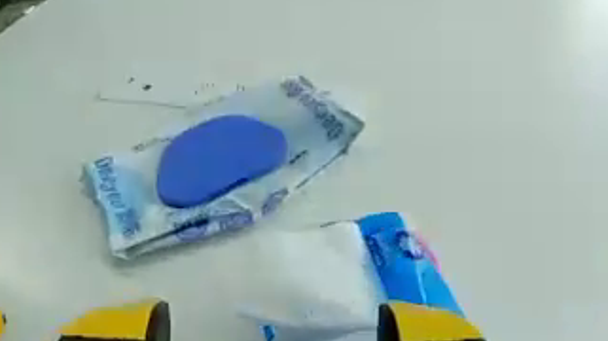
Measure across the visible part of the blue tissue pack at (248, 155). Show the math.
Physical span ≈ 21.6 cm
Endpoints: (102, 214), (354, 114)
Apparent span = √((354 - 102)² + (214 - 114)²) = 271 px
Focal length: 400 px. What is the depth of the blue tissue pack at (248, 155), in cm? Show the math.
Depth = focal length · physical span / apparent span = 400 · 21.6 / 271 = 31.9 cm
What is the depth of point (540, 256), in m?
0.224
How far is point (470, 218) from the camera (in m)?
0.263
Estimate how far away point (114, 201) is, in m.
0.294
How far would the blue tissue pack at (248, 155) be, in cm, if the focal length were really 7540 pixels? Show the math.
Depth = focal length · physical span / apparent span = 7540 · 21.6 / 271 = 601.0 cm
